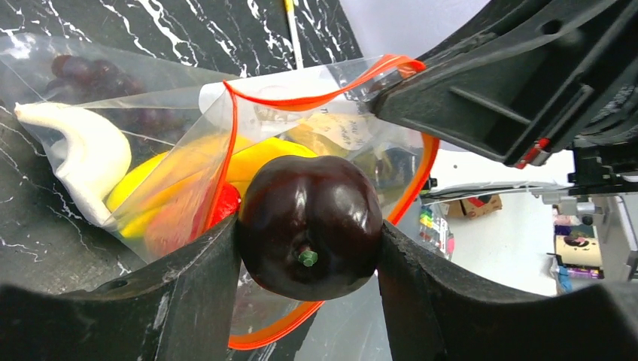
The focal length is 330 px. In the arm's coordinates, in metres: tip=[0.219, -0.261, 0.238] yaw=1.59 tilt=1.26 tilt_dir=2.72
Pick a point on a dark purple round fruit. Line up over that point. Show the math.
Dark purple round fruit: at (311, 225)
Spot straight below the gripper: (108, 230)
Gap right in the picture: about -0.023 m (measured parallel to the ground, though from here the point appears right of the landing spot)
Gap up in the picture: about -0.002 m
Picture right, in the arm's axes = (cos(yaw), sin(yaw)) = (cos(1.59), sin(1.59)) = (-0.019, 1.000)
Picture up, in the arm's axes = (-sin(yaw), cos(yaw)) = (-1.000, -0.019)
Move = gap right * picture right + gap up * picture up = -0.023 * (-0.019, 1.000) + (-0.002) * (-1.000, -0.019) = (0.002, -0.023) m
Target = tip + move = (0.219, -0.261) + (0.002, -0.023) = (0.221, -0.284) m
Length of the move = sqrt(0.002^2 + (-0.023)^2) = 0.023 m
Lined up before moving (within 0.02 m)? 0.023 >= 0.02, so no
